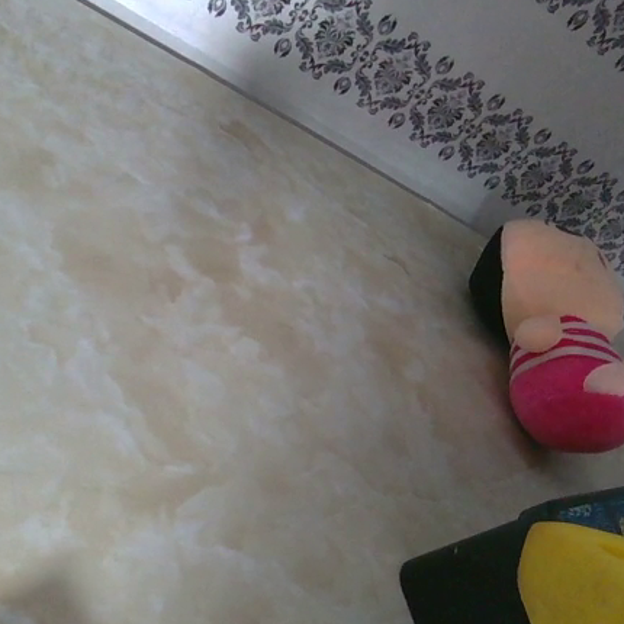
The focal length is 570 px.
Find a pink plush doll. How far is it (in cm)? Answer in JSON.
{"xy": [569, 351], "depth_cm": 38.0}
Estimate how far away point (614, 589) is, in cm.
7.3
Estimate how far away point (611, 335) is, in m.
0.409
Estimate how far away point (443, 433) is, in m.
0.359
